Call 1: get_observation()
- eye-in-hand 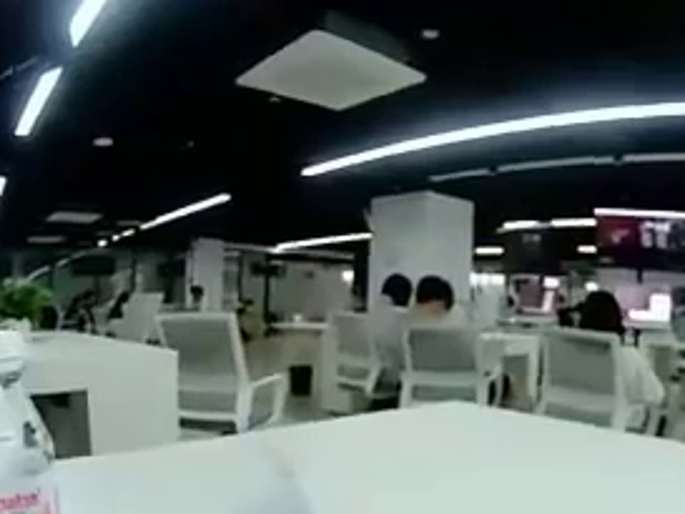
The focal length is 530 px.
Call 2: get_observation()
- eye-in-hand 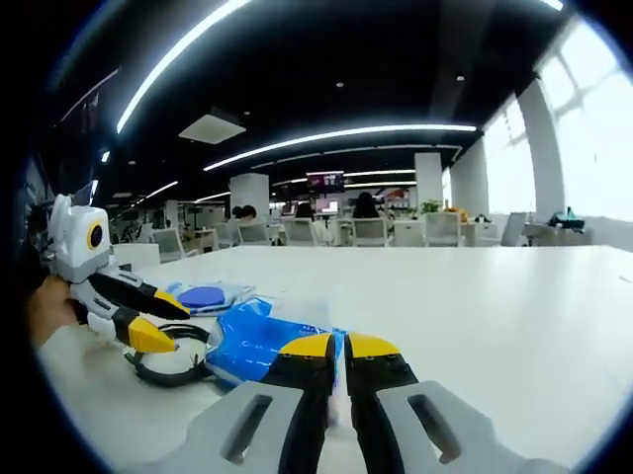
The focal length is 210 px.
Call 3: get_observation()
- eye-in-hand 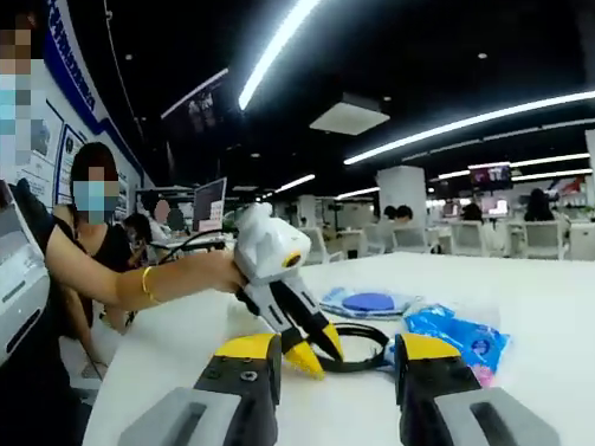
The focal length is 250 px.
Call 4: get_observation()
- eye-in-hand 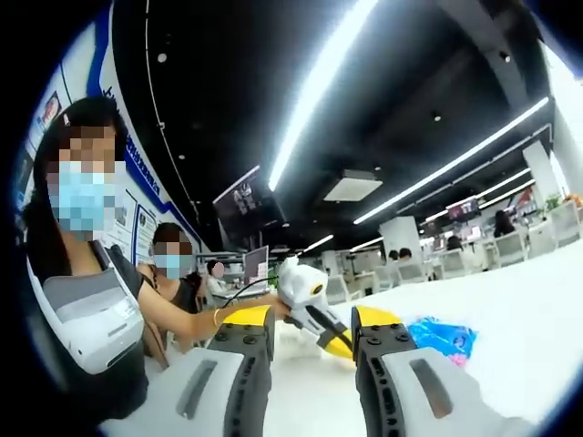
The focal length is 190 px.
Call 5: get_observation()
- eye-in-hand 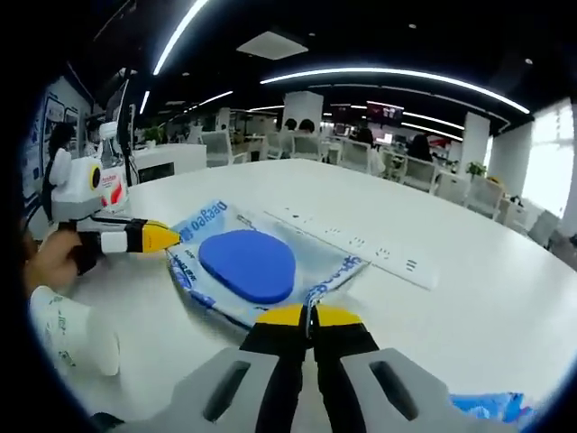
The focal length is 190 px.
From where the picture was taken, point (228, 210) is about 24 cm away.
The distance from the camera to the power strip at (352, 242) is 27 cm.
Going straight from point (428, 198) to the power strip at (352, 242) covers 51 cm.
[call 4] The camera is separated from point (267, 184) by 107 cm.
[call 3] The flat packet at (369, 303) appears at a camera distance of 47 cm.
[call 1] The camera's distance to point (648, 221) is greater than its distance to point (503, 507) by 241 cm.
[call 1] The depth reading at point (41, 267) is 519 cm.
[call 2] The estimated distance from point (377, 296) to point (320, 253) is 49 cm.
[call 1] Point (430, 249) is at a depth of 462 cm.
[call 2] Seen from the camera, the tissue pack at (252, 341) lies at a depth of 15 cm.
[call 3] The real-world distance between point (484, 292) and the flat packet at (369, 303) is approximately 28 cm.
